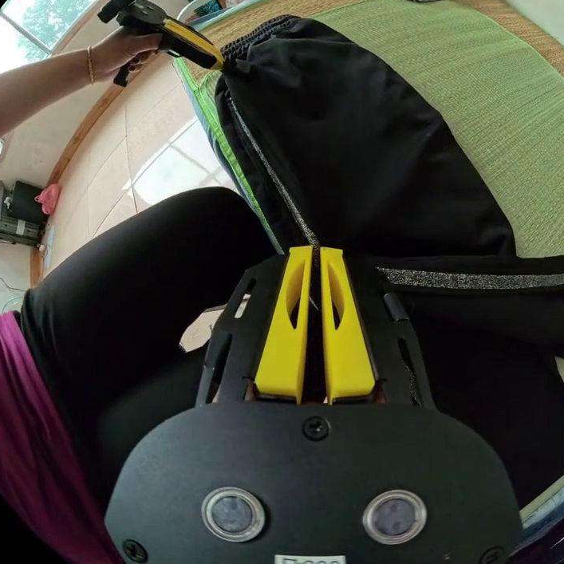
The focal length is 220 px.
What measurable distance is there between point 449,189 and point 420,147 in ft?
0.18

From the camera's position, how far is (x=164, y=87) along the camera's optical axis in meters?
1.19

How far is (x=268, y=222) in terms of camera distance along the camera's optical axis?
0.747 ft

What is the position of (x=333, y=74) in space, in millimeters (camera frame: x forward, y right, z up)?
(213, 59, 276)

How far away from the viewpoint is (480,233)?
0.16m

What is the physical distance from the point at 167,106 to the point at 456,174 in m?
1.78

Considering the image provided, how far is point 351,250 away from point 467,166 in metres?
0.16

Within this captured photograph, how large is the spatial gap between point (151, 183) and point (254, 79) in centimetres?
119.0

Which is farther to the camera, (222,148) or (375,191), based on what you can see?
(222,148)

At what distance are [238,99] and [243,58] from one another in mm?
119

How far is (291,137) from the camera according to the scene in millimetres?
226

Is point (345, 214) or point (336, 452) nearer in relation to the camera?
point (336, 452)

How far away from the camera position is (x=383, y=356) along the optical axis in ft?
0.22

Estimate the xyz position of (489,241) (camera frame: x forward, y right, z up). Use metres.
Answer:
(0.153, 0.199, 0.034)

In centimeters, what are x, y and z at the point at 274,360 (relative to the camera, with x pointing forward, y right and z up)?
(7.0, -0.3, -2.5)

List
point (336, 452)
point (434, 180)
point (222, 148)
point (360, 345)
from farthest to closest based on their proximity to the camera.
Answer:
point (222, 148), point (434, 180), point (360, 345), point (336, 452)

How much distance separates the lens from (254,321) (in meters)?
0.08

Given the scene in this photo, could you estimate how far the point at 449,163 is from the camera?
168 mm

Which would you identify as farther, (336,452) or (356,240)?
(356,240)

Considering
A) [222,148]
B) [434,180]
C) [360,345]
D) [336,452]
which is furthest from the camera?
[222,148]

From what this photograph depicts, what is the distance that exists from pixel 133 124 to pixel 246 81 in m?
1.77

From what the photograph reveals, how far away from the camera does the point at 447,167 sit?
170 mm

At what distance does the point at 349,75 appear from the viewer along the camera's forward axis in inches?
8.08
